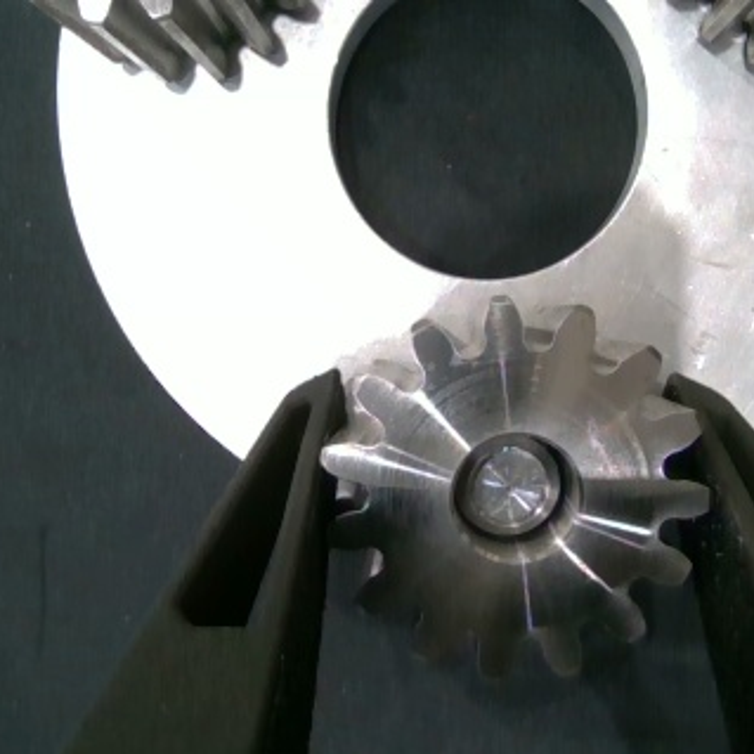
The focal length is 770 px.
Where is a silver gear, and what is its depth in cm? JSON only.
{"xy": [497, 452], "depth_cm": 9.8}
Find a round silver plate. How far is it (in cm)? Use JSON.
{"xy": [261, 291], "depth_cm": 12.5}
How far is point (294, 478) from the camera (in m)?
0.096
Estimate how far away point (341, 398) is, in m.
0.116
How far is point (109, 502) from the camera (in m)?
0.137
